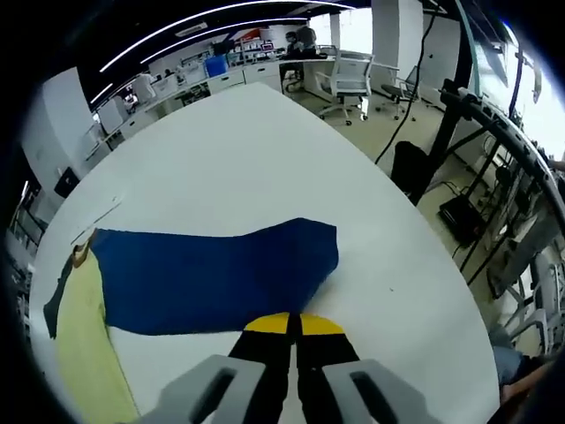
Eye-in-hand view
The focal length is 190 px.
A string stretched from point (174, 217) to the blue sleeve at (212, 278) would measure 5.0 inches.
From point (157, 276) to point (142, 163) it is 14.9 inches.
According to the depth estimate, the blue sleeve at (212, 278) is 6.2 inches from the camera.
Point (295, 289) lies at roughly 5.0 inches from the camera.
